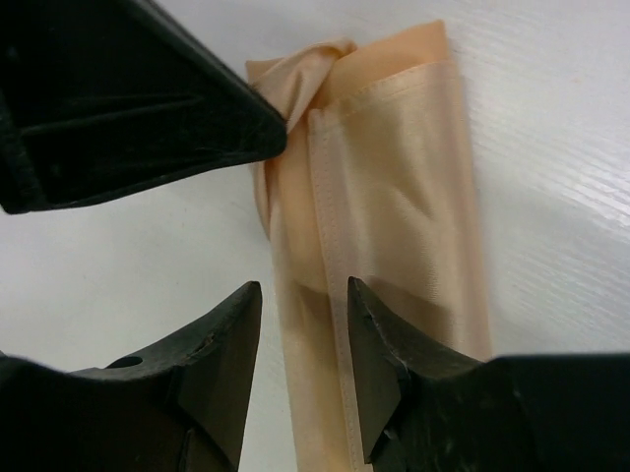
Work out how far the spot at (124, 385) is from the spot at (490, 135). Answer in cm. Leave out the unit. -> 14.5
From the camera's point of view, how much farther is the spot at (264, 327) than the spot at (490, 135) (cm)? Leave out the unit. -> 5.1
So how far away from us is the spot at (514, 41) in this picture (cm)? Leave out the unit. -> 13.9
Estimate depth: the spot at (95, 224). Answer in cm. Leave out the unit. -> 24.2
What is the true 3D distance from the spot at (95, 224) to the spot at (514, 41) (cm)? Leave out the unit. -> 24.2
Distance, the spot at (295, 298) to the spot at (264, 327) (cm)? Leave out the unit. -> 3.9
